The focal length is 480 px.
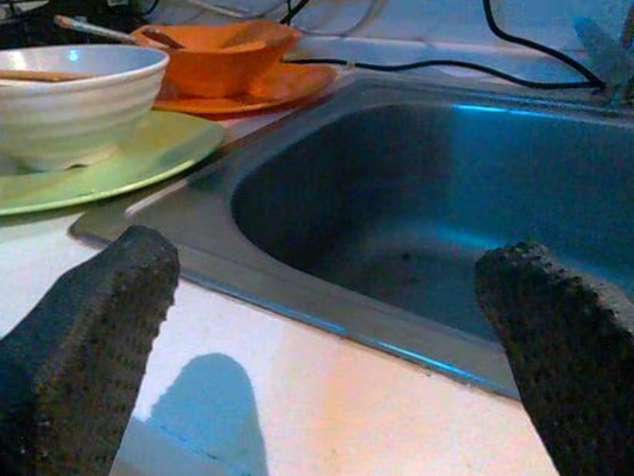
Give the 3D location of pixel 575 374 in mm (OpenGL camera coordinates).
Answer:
(40, -21, -75)

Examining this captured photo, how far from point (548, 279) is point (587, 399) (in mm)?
19

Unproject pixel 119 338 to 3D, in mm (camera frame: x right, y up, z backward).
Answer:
(-31, -16, -73)

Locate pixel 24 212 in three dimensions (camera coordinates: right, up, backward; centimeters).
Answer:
(-17.6, 1.5, -27.5)

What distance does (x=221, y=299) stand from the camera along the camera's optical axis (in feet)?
0.699

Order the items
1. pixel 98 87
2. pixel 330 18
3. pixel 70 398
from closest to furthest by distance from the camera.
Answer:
pixel 70 398 → pixel 98 87 → pixel 330 18

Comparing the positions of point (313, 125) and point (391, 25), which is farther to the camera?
point (391, 25)

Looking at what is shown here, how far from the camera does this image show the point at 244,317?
0.665ft

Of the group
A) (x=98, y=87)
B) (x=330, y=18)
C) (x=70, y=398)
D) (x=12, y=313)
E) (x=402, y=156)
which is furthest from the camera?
(x=330, y=18)

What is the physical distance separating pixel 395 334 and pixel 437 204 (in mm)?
368

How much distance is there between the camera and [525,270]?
3.41 inches

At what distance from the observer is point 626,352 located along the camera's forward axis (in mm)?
66

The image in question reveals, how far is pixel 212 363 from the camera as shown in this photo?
0.181 meters

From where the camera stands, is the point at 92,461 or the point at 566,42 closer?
the point at 92,461

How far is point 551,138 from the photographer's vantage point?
468mm

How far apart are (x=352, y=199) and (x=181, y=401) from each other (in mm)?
357

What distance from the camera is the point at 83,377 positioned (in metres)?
0.064

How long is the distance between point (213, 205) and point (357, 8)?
419mm

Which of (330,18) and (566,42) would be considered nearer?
(566,42)

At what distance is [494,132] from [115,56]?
0.367 meters

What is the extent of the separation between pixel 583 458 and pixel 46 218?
28.3 cm

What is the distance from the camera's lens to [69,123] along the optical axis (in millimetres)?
282

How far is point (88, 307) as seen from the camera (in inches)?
2.64
